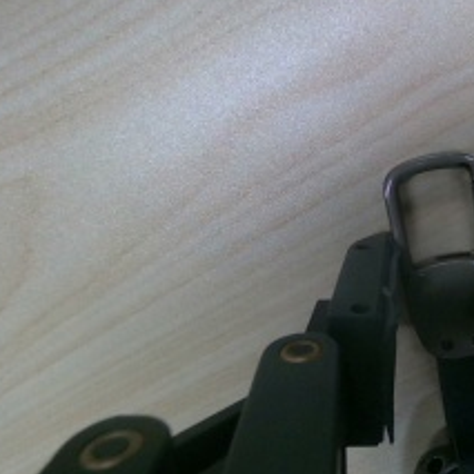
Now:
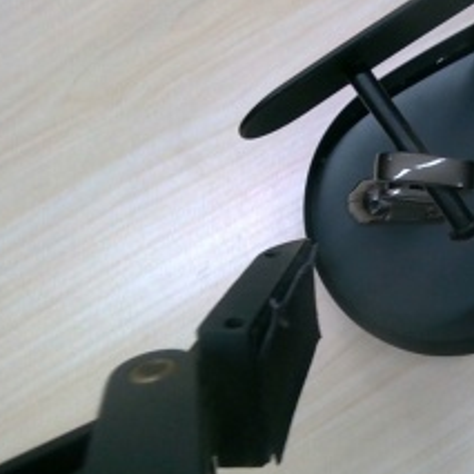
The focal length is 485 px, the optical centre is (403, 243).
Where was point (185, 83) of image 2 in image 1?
out of view
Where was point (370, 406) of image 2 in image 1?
out of view
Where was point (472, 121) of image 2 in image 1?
out of view
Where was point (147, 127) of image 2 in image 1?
out of view
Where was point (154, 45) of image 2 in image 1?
out of view
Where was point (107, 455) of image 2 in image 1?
on the gripper
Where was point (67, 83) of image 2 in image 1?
out of view
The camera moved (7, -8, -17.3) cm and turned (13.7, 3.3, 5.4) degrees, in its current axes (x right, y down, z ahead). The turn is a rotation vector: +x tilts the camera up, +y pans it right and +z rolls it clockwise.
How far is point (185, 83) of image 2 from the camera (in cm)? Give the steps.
In image 1: out of view, so can't triangulate
Depth by eye ≈ 26.7 cm
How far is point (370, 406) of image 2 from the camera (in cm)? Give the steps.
In image 1: out of view, so can't triangulate
Depth by eye ≈ 28.0 cm
